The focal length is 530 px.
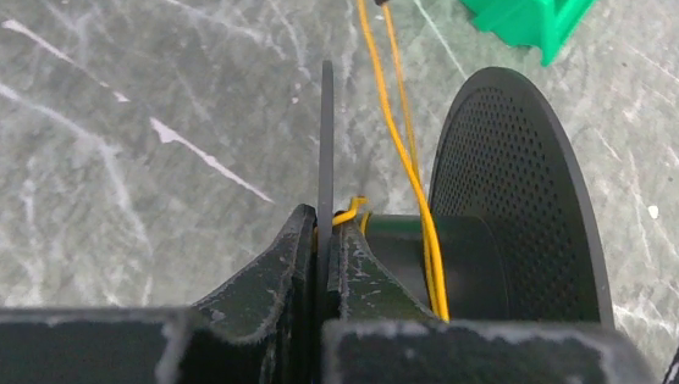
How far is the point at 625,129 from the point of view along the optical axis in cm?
43.0

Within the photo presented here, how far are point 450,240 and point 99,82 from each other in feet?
0.888

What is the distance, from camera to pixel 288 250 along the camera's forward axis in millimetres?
108

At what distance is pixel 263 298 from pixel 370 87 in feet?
1.048

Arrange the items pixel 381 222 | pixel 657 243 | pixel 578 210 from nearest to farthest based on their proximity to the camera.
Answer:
pixel 578 210 < pixel 381 222 < pixel 657 243

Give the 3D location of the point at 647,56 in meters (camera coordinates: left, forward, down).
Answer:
(-0.267, 0.441, -0.117)

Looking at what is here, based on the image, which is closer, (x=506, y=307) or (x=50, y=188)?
(x=506, y=307)

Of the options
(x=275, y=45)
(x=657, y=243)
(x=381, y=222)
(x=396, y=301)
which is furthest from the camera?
(x=657, y=243)

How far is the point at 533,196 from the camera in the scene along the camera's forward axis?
167mm

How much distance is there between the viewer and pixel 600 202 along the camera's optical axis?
0.420 metres

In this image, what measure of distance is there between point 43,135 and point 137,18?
100mm

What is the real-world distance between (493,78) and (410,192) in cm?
20.7

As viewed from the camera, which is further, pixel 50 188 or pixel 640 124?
pixel 640 124

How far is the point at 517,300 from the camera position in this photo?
17.5 centimetres

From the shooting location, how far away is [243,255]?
1.188ft

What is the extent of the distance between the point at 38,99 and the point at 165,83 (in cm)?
8.0

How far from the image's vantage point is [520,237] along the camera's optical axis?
0.173m

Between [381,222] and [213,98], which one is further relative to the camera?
[213,98]

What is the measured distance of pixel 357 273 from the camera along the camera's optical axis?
97mm

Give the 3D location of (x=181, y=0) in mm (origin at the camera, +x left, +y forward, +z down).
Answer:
(112, 366, -136)

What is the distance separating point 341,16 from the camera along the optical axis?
0.389 metres

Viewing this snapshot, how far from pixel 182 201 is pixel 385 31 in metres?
0.194

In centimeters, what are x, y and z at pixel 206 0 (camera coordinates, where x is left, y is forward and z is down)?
(9.5, 37.0, -13.7)
